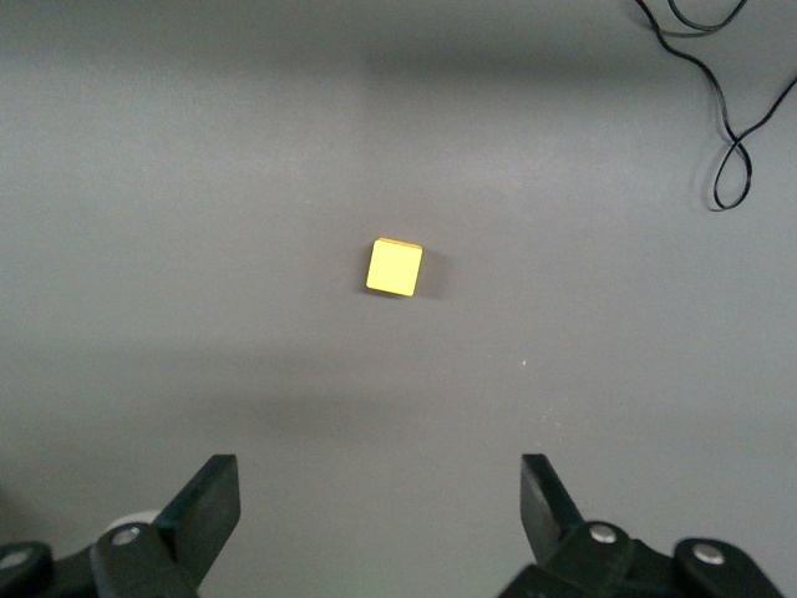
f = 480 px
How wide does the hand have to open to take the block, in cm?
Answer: Roughly 5.4 cm.
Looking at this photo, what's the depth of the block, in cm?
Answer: The depth is 50.2 cm.
